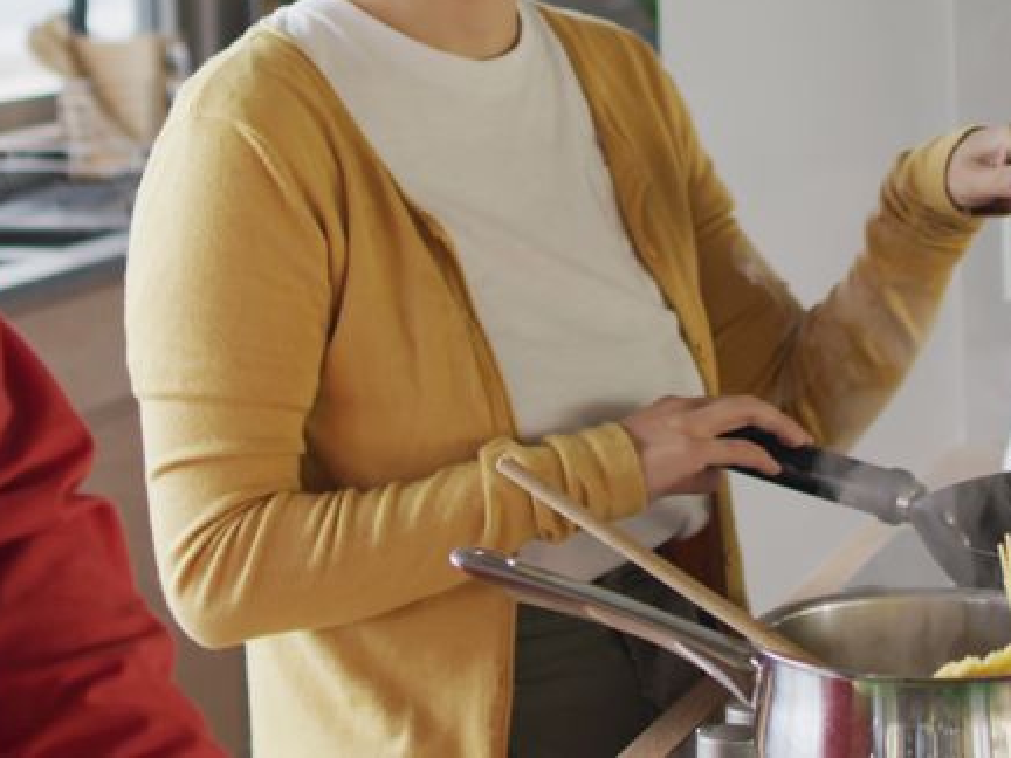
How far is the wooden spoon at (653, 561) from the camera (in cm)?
113.6
